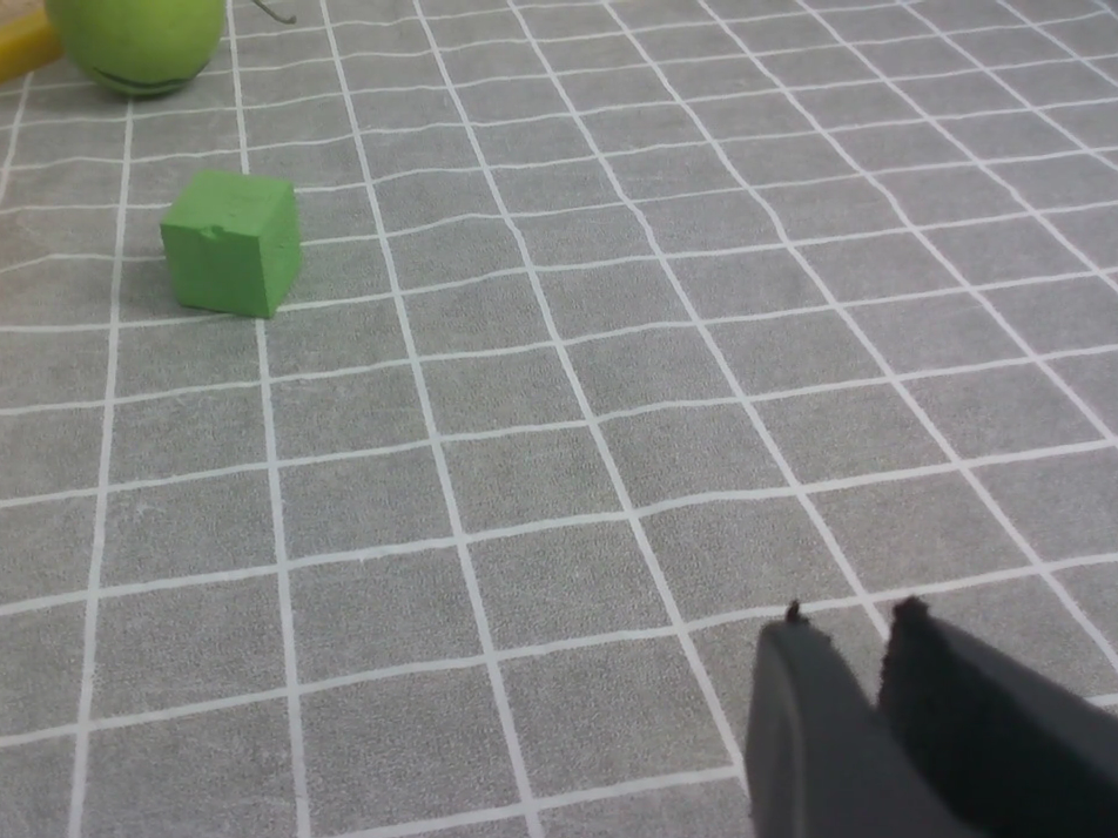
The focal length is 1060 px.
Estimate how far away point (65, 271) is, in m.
0.388
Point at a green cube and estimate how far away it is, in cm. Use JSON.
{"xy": [229, 227], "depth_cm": 34.0}
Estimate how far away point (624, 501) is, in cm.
29.6
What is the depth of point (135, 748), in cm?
24.7
